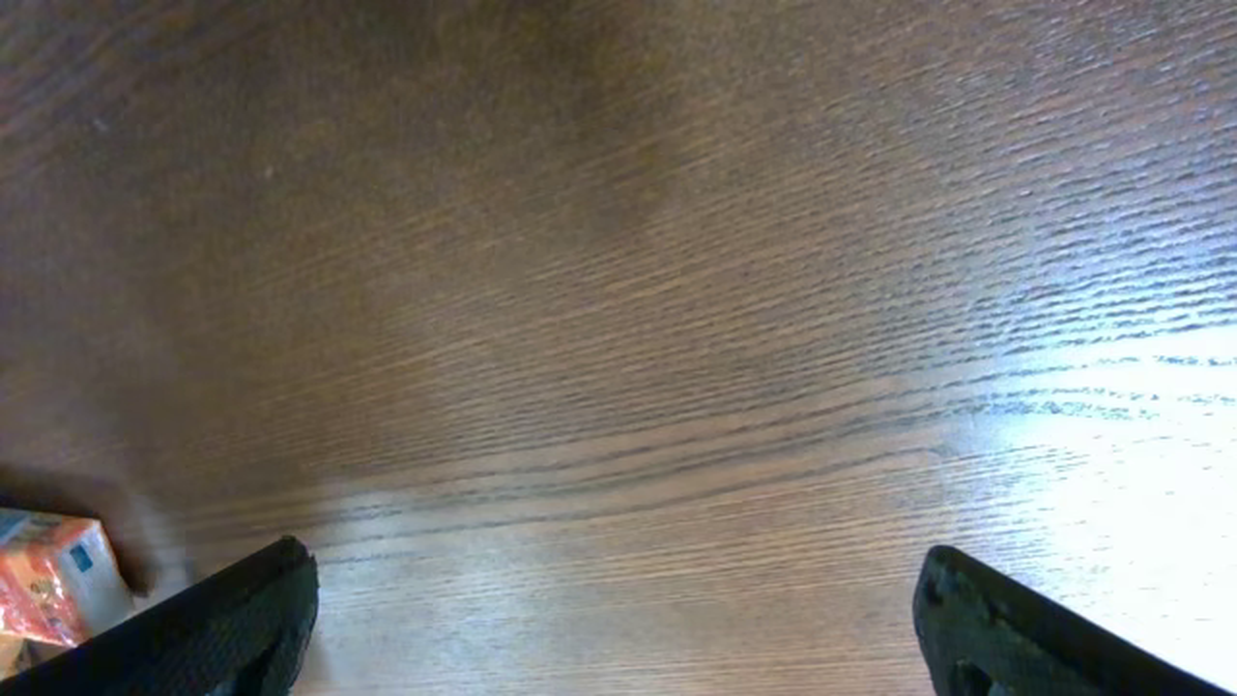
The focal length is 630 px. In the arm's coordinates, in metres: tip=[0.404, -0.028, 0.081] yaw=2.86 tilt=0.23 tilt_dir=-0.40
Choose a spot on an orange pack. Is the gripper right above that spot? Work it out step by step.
Orange pack: pixel (66, 598)
Going straight down, the gripper lands at: (686, 351)
Gap right in the image ≈ -0.248 m
Gap up in the image ≈ -0.129 m
Image right, in the arm's axes = (cos(yaw), sin(yaw)) = (cos(2.86), sin(2.86)) = (-0.961, 0.278)
Image up, in the arm's axes = (-sin(yaw), cos(yaw)) = (-0.278, -0.961)
Move = gap right · image right + gap up · image up = -0.248 · (-0.961, 0.278) + (-0.129) · (-0.278, -0.961) = (0.274, 0.055) m
Goal = tip + move = (0.404, -0.028) + (0.274, 0.055) = (0.678, 0.027) m
Length of the move = √(0.274² + 0.055²) = 0.279 m
Lined up (within 0.02 m)? 0.279 ≥ 0.02, so no
